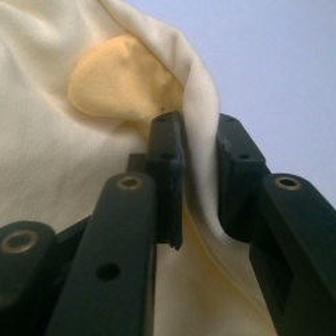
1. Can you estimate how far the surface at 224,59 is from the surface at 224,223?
13.8 cm
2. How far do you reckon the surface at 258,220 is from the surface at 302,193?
1.4 cm
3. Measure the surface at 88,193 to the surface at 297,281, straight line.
8.3 cm
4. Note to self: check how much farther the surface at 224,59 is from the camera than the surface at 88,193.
8.0 cm
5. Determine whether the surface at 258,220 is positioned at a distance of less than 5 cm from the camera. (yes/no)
no
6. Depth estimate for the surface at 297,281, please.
6.0 cm
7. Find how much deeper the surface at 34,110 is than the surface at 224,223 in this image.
2.5 cm
